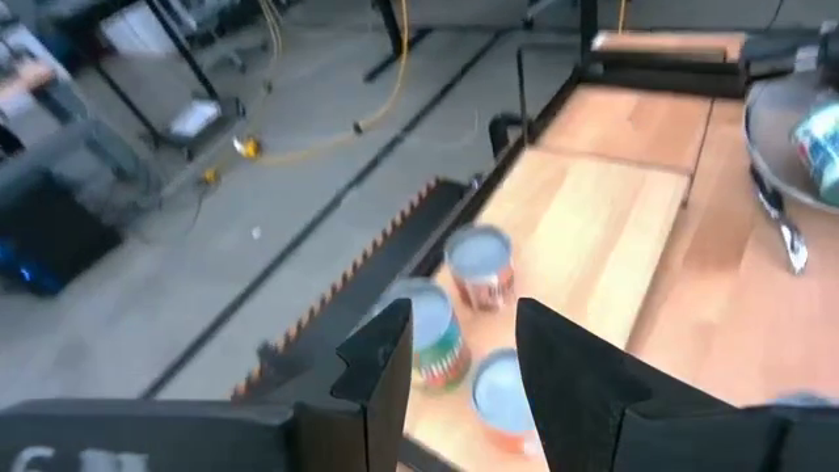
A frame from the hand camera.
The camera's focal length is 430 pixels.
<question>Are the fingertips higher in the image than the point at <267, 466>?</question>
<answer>Yes</answer>
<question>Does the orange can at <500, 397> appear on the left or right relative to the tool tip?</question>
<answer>Right</answer>
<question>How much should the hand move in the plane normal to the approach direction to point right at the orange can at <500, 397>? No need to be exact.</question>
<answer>Right: 5 cm / down: 16 cm</answer>
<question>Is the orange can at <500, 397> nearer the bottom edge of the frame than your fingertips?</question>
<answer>Yes</answer>
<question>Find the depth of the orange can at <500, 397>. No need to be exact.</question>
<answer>31 cm</answer>
